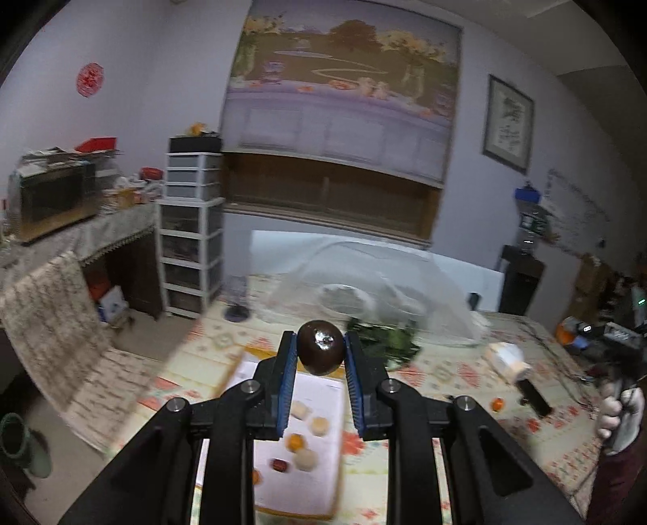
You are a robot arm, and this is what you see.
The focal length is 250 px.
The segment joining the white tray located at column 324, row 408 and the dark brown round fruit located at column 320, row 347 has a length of 38.5 cm.
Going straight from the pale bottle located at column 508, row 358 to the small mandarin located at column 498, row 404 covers 17.7 cm.
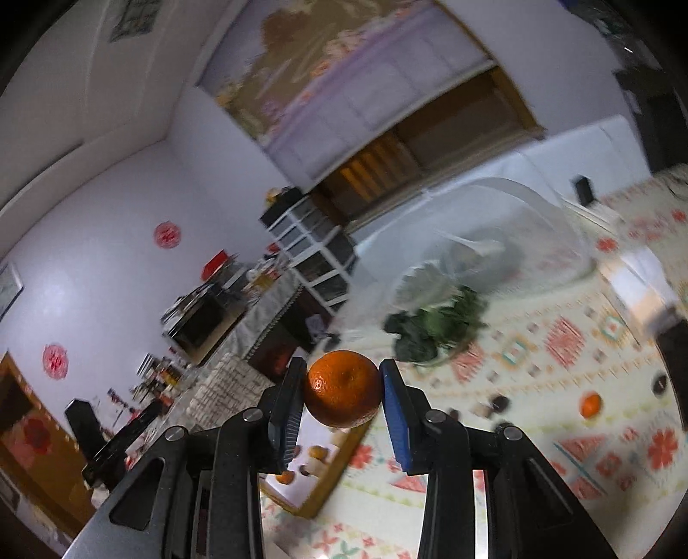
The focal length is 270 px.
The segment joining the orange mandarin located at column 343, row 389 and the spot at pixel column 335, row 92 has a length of 158.8 cm.
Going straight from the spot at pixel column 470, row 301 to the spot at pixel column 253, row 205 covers 198.8 cm.
